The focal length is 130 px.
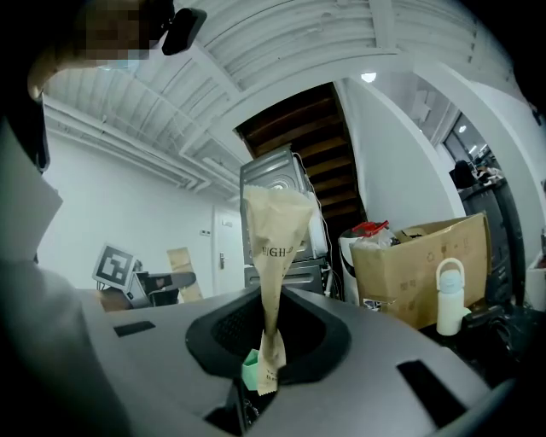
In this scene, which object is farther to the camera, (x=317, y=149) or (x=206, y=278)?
(x=206, y=278)

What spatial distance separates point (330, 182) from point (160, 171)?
8.341 ft

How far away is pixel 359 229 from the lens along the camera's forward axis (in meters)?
0.648

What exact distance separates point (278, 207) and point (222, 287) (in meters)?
2.630

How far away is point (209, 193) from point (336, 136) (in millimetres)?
2390

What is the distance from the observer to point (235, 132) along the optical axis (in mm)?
1351

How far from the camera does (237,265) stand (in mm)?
2645

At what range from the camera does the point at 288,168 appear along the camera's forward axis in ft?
2.761

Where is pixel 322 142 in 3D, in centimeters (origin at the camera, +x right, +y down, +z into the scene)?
(63.0, -101.5, 145.9)

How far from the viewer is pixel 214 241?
228.8 centimetres

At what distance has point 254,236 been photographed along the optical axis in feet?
0.269

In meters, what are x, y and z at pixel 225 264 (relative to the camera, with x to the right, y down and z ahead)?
(-0.940, 0.845, 2.390)

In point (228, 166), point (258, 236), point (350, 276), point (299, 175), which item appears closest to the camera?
point (258, 236)

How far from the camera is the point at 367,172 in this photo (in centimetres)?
148.2

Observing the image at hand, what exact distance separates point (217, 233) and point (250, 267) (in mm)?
1843

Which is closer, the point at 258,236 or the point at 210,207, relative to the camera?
the point at 258,236

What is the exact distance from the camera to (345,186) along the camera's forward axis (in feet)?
5.847

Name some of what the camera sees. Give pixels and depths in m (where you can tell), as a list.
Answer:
- creased kraft pouch (275, 224): 0.078 m
- cardboard box (418, 257)
- loop-handled white bottle (450, 301)
